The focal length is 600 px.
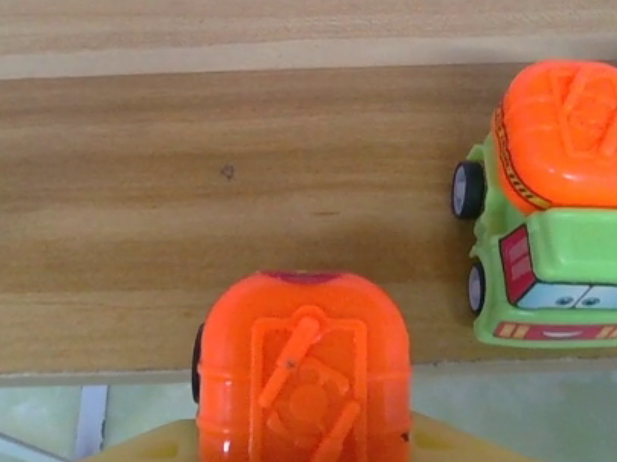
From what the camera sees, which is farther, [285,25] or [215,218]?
[285,25]

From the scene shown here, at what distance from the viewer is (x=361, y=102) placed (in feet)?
0.495

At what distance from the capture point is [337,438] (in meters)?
0.063

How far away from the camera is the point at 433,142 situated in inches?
5.76

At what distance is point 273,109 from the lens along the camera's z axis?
0.492 ft

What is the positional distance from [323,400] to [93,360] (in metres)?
0.075

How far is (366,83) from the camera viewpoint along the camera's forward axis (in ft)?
0.505

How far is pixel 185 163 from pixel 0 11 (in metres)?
0.077

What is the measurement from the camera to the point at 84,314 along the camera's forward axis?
4.98 inches

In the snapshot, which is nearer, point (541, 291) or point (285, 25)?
point (541, 291)

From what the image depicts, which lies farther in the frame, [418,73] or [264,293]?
[418,73]

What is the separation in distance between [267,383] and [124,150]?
0.098m

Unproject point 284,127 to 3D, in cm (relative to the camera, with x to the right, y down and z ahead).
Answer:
(-0.6, -2.6, 14.8)

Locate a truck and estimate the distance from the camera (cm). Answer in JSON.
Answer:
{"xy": [305, 418], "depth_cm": 6.3}

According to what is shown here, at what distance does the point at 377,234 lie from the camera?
136 mm

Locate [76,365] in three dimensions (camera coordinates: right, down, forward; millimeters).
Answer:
(-48, 28, 122)

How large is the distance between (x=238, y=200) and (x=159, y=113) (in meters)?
0.033

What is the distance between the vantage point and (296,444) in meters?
0.063
